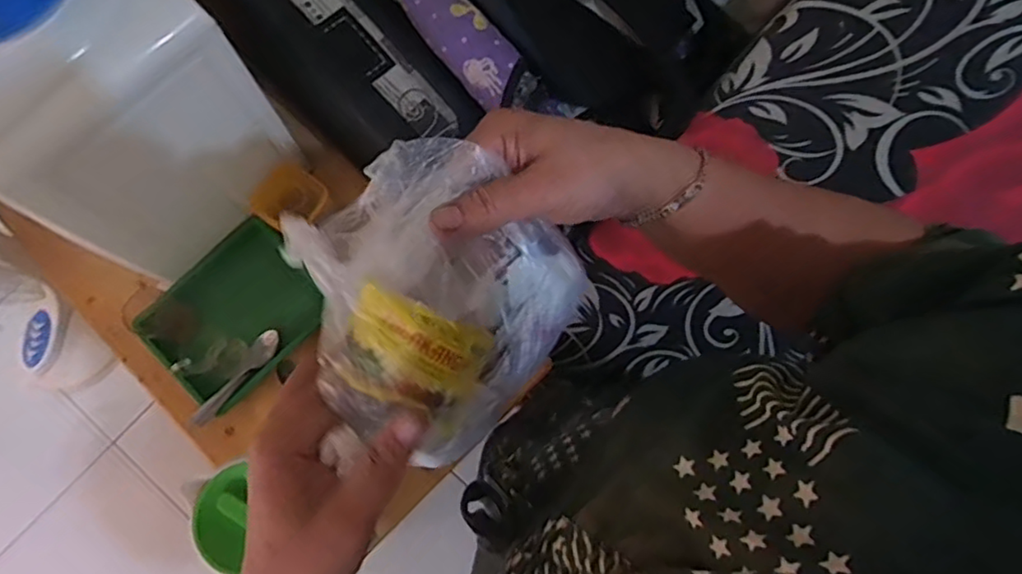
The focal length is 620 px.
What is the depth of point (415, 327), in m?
0.290
